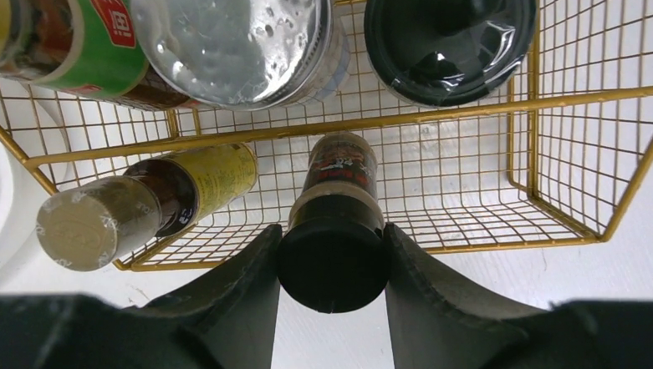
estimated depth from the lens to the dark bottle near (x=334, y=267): 12.5 centimeters
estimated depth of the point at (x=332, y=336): 33.6 centimeters
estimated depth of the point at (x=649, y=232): 27.7 centimeters
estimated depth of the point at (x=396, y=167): 29.2 centimeters
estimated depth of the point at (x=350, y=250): 12.2 centimeters
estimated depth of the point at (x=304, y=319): 33.6 centimeters
